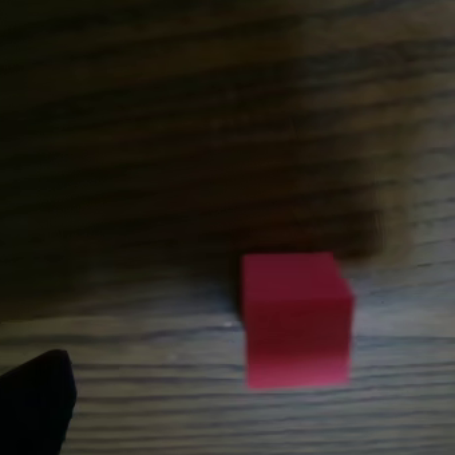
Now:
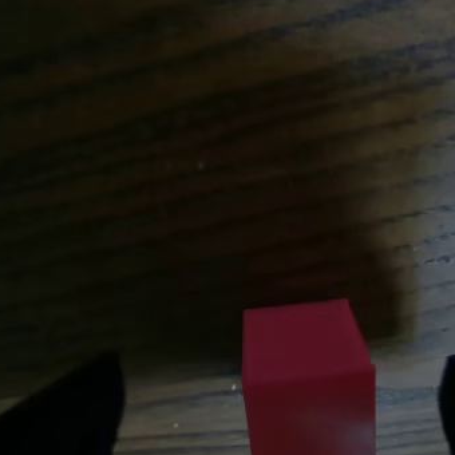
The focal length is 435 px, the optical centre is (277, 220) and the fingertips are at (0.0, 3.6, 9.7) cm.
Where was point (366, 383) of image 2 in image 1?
[345, 310]
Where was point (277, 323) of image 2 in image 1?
[272, 263]
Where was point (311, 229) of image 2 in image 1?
[305, 187]
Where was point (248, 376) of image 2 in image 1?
[248, 298]
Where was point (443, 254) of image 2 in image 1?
[413, 220]
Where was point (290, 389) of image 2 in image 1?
[285, 307]
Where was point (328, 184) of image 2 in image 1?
[323, 149]
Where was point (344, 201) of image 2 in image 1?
[334, 165]
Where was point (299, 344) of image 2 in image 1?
[291, 278]
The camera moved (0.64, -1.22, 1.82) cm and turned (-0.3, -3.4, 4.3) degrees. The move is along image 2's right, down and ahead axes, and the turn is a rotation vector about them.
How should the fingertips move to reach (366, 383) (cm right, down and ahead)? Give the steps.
Same point in image 1: (345, 310)
Lens distortion: small
Corrected for the turn = (345, 310) rotated by (0.3, 3.4, -4.3) degrees = (378, 302)
Shift in y = 302 − 383 = -81 px
Pixels from centre = 302 − 220 = 82 px
Depth = (focal length × move down − pixels from centre × move ahead) ÷ shift = (435 × (-1.22) − 82 × 1.82) ÷ (-81) = (-530.7 − 149.24) ÷ (-81) = -679.94 ÷ (-81) = 8.4 cm
Right of the camera = (x − centre x) × depth ÷ focal length = (366 − 277) × 8.4 ÷ 435 = 1.7 cm
Down from the camera = (y − centre y) × depth ÷ focal length = (383 − 220) × 8.4 ÷ 435 = 3.1 cm
From the fingertips = (right, down, depth) − fingertips = (1.7, 3.1, 8.4) − (0.0, 3.6, 9.7) = (1.7, -0.5, -1.3) cm
Between the fingers? yes
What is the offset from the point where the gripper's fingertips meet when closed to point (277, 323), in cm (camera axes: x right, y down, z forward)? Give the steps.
Same point in image 1: (272, 263)
Lens distortion: small
Corrected for the turn = (272, 263) rotated by (0.3, 3.4, -4.3) degrees = (301, 260)
Shift in y = 260 − 323 = -63 px
Pixels from centre = 260 − 220 = 40 px
Depth = (focal length × move down − pixels from centre × move ahead) ÷ shift = (435 × (-1.22) − 40 × 1.82) ÷ (-63) = (-530.7 − 72.8) ÷ (-63) = -603.5 ÷ (-63) = 9.6 cm
Right of the camera = (x − centre x) × depth ÷ focal length = (277 − 277) × 9.6 ÷ 435 = 0.0 cm
Down from the camera = (y − centre y) × depth ÷ focal length = (323 − 220) × 9.6 ÷ 435 = 2.3 cm
From the fingertips = (right, down, depth) − fingertips = (0.0, 2.3, 9.6) − (0.0, 3.6, 9.7) = (0.0, -1.3, -0.1) cm
Between the fingers? maybe
